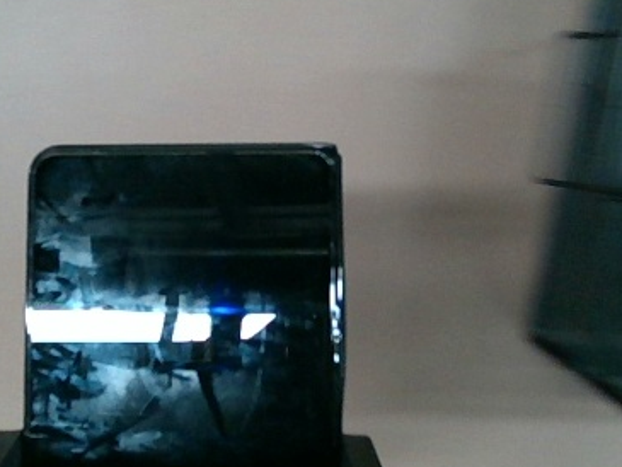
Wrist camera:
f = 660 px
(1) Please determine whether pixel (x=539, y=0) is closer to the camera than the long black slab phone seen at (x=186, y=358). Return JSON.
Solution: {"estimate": false}
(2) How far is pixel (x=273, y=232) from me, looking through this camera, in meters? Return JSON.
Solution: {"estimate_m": 0.150}
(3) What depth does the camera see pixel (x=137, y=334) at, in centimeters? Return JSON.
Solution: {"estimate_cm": 14.8}
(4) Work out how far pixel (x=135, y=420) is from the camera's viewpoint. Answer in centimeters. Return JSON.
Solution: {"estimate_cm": 14.8}
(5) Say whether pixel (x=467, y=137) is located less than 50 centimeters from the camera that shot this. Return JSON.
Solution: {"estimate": true}
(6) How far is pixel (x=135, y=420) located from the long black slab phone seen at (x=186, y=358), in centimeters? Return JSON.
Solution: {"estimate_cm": 1.8}
